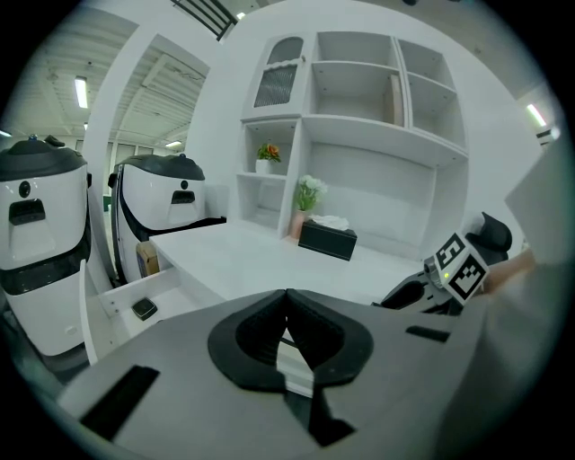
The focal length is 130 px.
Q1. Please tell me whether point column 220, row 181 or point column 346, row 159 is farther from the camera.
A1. point column 220, row 181

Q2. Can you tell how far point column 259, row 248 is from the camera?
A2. 43.3 cm

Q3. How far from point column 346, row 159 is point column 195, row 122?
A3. 146.2 cm

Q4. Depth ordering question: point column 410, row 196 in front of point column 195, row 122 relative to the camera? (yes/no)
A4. yes

